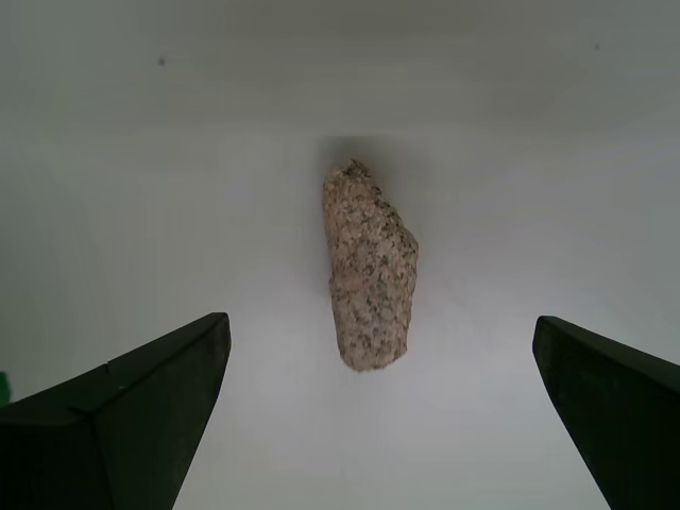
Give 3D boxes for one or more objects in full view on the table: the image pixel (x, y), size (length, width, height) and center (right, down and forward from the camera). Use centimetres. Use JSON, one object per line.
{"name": "speckled granite stone", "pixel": [373, 279], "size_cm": [6.5, 2.8, 4.0], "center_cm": [1.0, 0.2, 14.5]}

